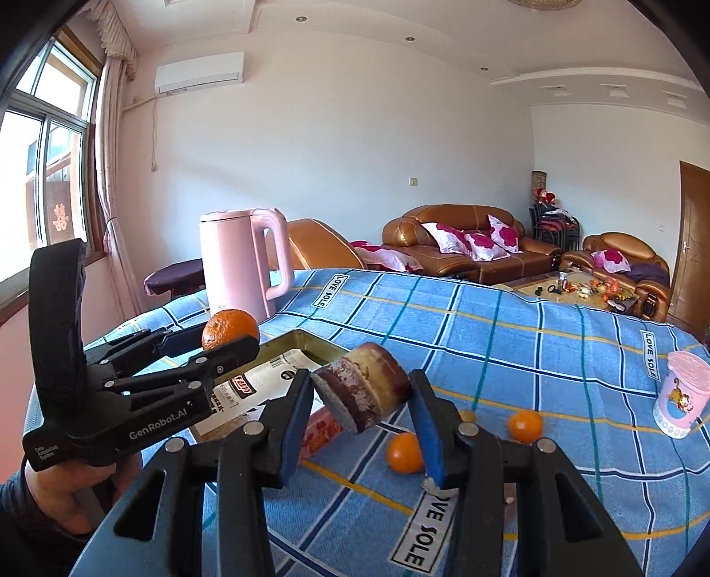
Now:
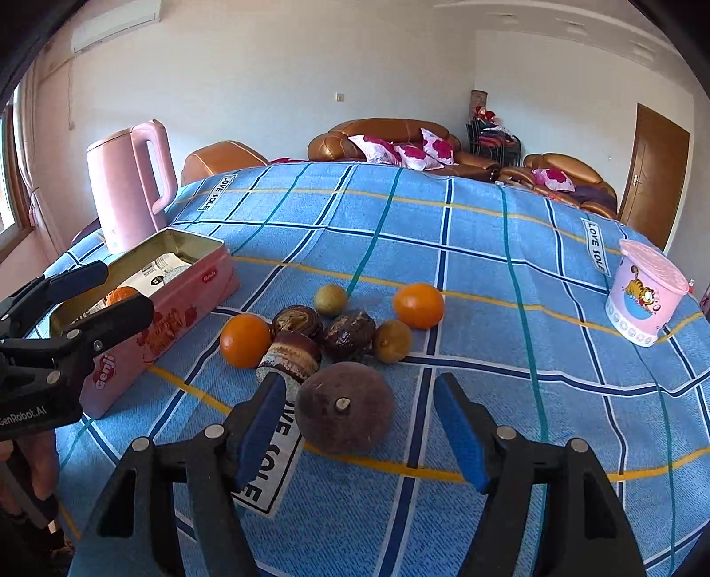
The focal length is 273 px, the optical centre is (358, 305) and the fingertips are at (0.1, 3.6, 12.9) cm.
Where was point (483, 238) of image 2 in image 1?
[565, 360]
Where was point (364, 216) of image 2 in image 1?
[475, 340]
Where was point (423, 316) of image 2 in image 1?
[530, 435]
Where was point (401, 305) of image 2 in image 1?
[515, 427]
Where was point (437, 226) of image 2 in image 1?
[532, 350]
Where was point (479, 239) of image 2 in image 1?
[562, 362]
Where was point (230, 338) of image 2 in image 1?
[398, 452]
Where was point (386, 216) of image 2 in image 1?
[492, 341]
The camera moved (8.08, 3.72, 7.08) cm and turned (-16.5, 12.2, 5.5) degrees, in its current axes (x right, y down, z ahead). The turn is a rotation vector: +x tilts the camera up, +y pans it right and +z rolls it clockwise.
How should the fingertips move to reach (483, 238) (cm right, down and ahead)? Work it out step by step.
Match in image 1: (565, 360)
Lens distortion: too large to triangulate
Depth ~ 29.9 cm
Right of the camera ~ 15.1 cm
Down from the camera ~ -8.2 cm
Offset = (right, down, depth) - fingertips = (15.1, -8.2, 29.9) - (0.1, 3.6, 12.9) = (15.0, -11.8, 17.0) cm
Between the fingers? no
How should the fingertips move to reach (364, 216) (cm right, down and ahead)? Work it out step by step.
Match in image 1: (475, 340)
Lens distortion: too large to triangulate
Depth ~ 32.8 cm
Right of the camera ~ 0.8 cm
Down from the camera ~ -11.1 cm
Offset = (right, down, depth) - fingertips = (0.8, -11.1, 32.8) - (0.1, 3.6, 12.9) = (0.7, -14.7, 19.9) cm
Between the fingers? no
